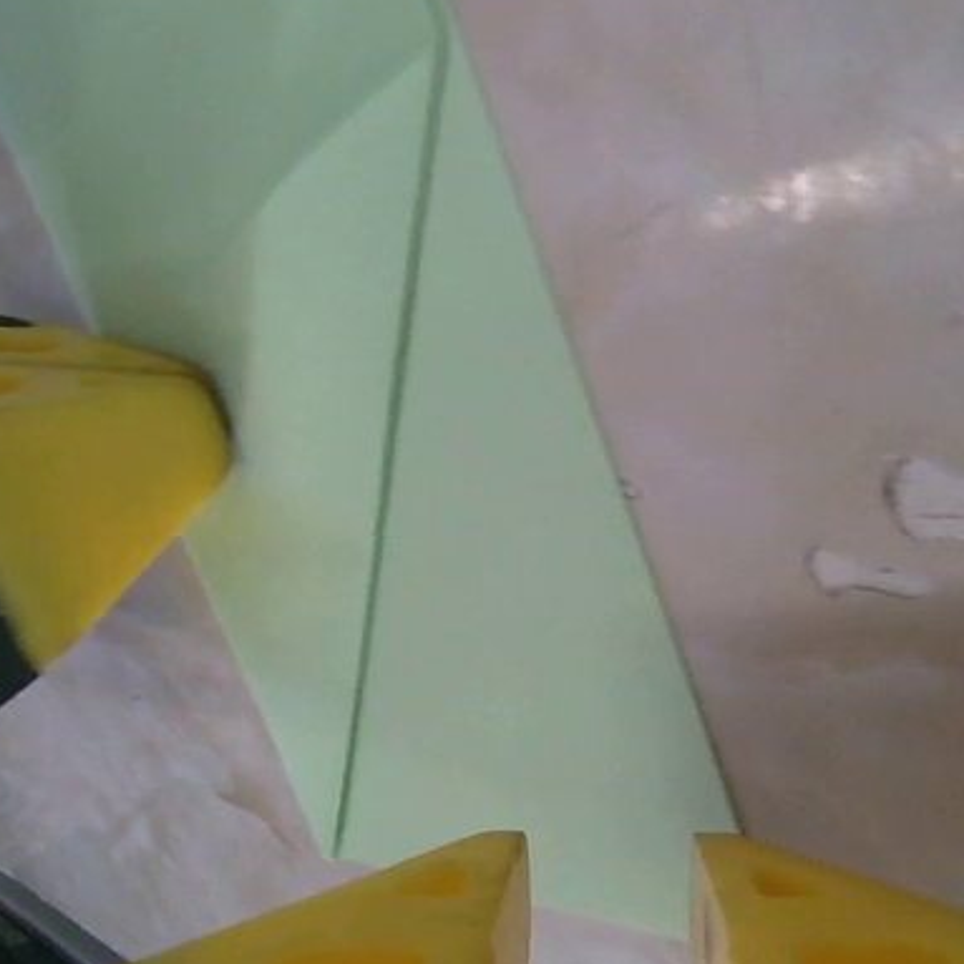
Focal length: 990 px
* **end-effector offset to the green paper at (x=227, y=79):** left: 4.5 cm, up: 6.7 cm, forward: 5.7 cm
